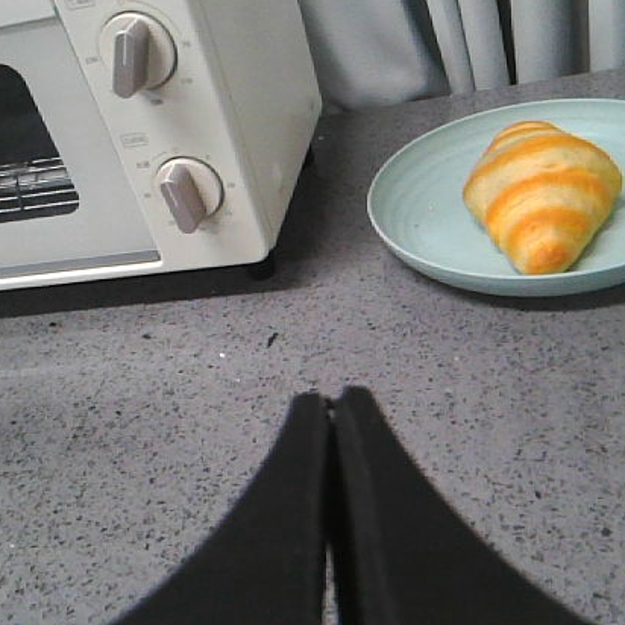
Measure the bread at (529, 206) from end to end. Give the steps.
Real size ≈ 7.4 cm
Edge pixels: (499, 248), (580, 138)
Apparent size = sqrt((580 - 499)^2 + (248 - 138)^2) = 137 px
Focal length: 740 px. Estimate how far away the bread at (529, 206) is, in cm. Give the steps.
Distance = focal length * real size / apparent size = 740 * 7.4 / 137 = 40.0 cm
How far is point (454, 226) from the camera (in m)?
0.436
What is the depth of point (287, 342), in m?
0.386
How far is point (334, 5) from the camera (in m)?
0.631
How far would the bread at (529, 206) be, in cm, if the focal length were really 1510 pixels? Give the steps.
Distance = focal length * real size / apparent size = 1510 * 7.4 / 137 = 81.6 cm
